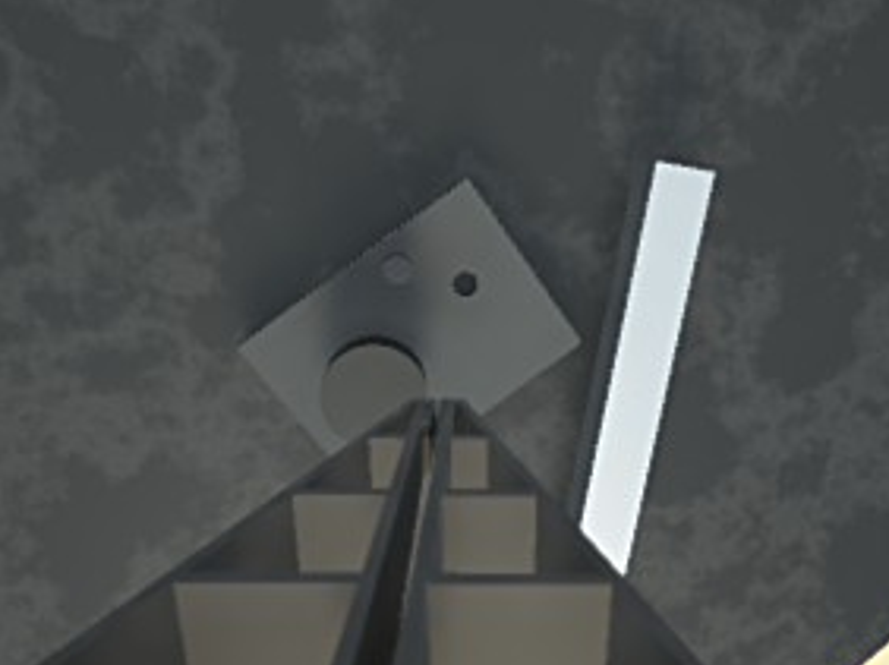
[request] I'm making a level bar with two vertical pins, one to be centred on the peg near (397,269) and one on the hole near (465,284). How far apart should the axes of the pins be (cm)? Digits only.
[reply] 2
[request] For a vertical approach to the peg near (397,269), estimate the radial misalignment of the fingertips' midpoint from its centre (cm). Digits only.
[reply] 2
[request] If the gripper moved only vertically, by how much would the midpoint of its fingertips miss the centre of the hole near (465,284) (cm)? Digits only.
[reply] 2
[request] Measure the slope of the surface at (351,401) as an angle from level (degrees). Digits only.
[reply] 0
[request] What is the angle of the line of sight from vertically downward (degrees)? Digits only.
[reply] 12
